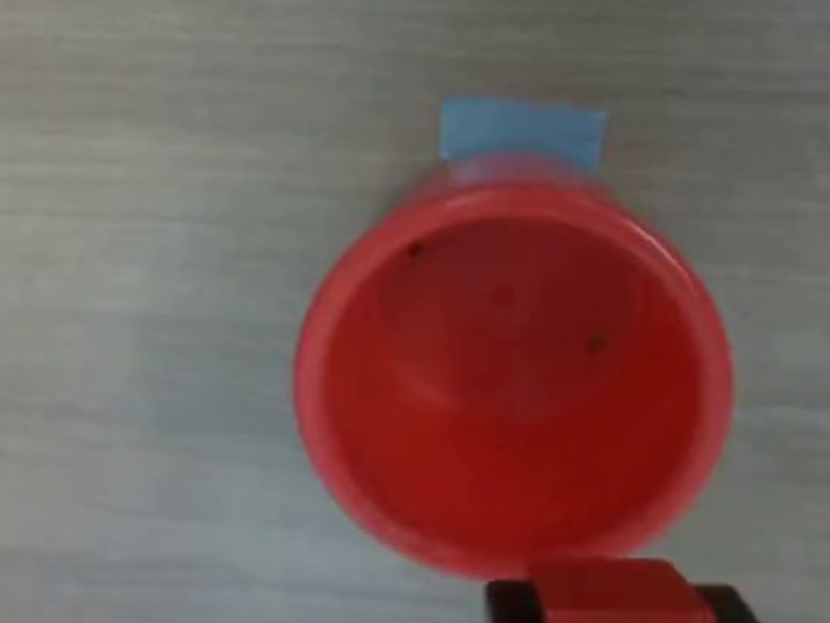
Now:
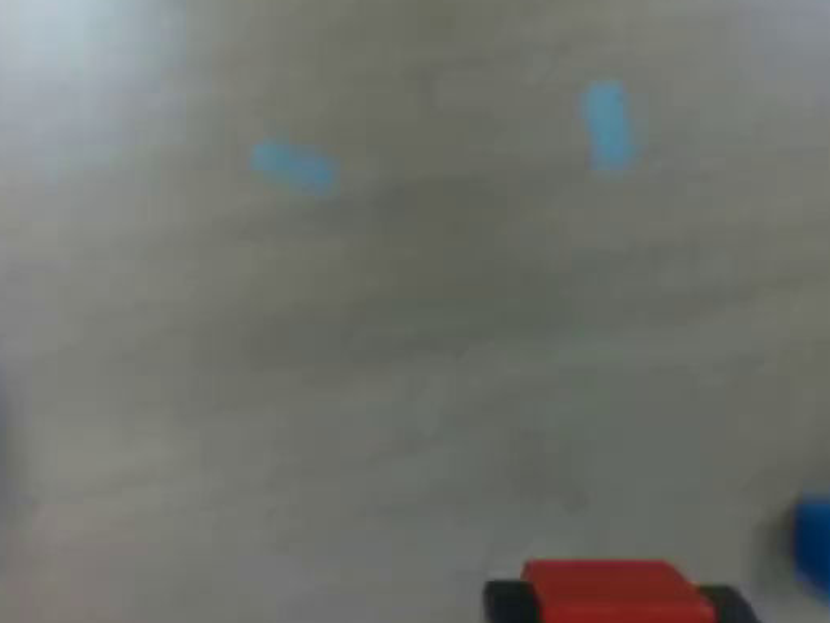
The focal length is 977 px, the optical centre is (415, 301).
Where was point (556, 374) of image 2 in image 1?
out of view
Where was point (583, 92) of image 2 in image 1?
out of view
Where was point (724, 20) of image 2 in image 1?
out of view
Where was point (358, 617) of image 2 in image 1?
out of view
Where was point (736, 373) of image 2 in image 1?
out of view
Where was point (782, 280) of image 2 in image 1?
out of view
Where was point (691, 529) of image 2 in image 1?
out of view
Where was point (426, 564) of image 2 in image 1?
out of view
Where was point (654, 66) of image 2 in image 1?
out of view
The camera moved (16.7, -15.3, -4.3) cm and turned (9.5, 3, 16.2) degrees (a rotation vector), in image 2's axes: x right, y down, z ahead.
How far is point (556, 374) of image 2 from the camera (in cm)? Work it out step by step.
Same point in image 1: out of view, so can't triangulate
Depth by eye ≈ 30.4 cm
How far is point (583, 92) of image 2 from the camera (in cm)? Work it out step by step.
Same point in image 1: out of view, so can't triangulate
Depth by eye ≈ 28.5 cm
